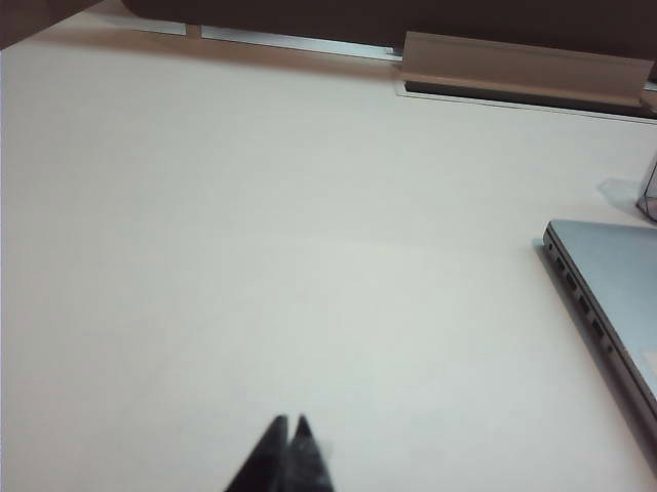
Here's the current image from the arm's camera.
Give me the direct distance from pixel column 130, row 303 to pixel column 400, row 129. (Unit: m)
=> Best guess: 0.358 m.
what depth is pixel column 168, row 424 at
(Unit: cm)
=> Close to 21.9 cm.
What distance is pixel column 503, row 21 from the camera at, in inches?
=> That's 27.2 in.
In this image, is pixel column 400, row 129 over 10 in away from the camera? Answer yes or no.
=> Yes
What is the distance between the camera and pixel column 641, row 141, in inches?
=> I'd estimate 22.6 in.
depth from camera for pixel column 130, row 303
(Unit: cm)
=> 27.6 cm.
